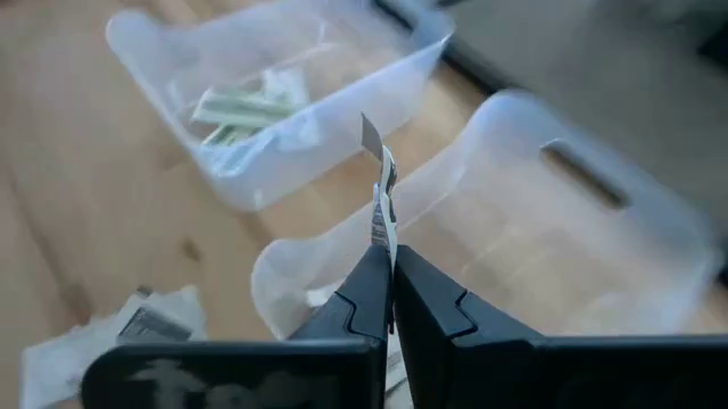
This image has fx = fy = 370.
I need the depth offset of pixel x=84, y=105 relative to pixel x=221, y=266, please.
0.2 feet

I'm trying to tell which is farther from the camera, pixel x=625, y=46 or pixel x=201, y=140.
pixel x=625, y=46

Please tell me the depth of pixel x=650, y=72 as seen from the camera.
5.9 feet

How far away from the viewer does pixel x=706, y=172 sit?
4.9 feet

